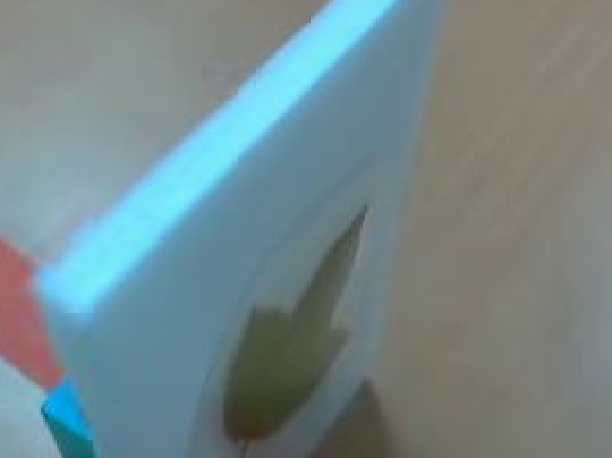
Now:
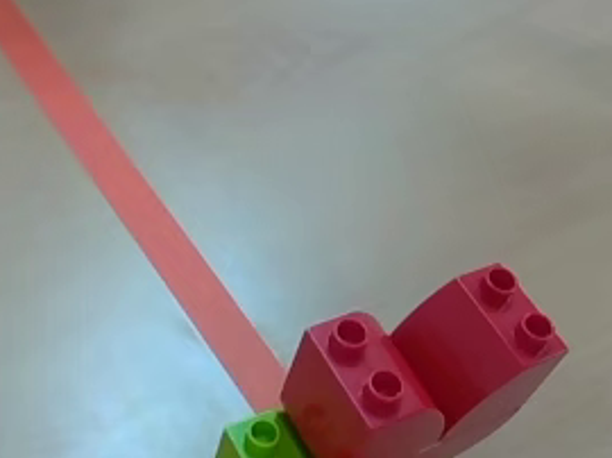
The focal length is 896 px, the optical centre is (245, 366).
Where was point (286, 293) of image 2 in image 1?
[29, 166]
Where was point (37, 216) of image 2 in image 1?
out of view
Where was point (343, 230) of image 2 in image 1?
[94, 26]
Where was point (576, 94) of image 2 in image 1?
out of view
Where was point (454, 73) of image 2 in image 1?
out of view
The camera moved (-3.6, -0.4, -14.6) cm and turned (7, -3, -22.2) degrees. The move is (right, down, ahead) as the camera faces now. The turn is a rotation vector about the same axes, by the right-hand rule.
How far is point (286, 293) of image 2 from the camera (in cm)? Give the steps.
In image 1: (29, 166)
Lens distortion: small
Without the rotation = (29, 166) rotated by (-7, 3, 22.2) degrees = (149, 222)
Shift in x = 149 - 286 = -137 px
Pixels from centre = 149 - 245 = -96 px
Depth = (focal length * move right - pixels from centre * move ahead) / shift = (896 * (-3.6) - (-96) * (-14.6)) / (-137) = (-3225.6 - 1401.6) / (-137) = -4627.2 / (-137) = 33.8 cm
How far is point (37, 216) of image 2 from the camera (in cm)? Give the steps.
In image 1: out of view, so can't triangulate
Estimated depth: about 33.8 cm
